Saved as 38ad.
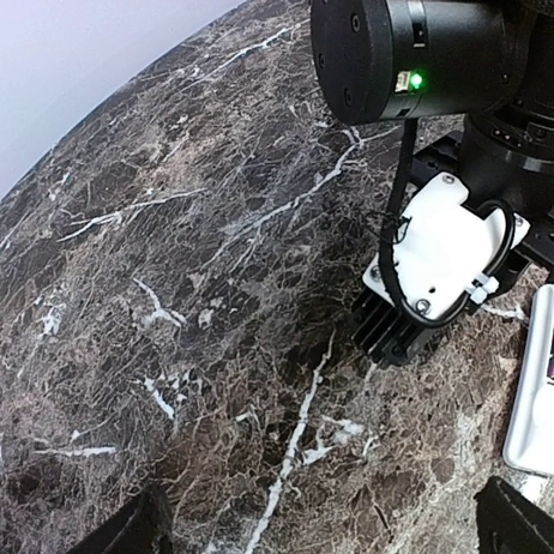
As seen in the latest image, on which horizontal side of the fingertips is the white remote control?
Right.
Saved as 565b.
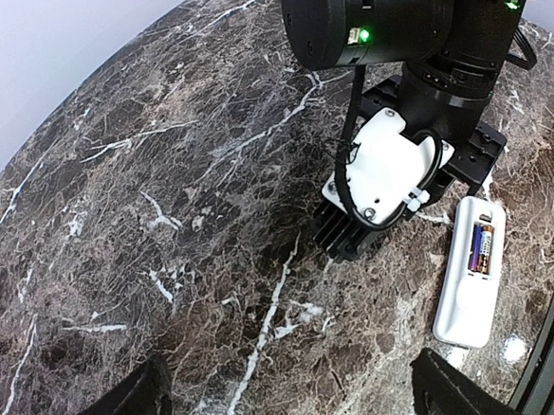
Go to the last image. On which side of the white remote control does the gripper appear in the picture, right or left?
Left.
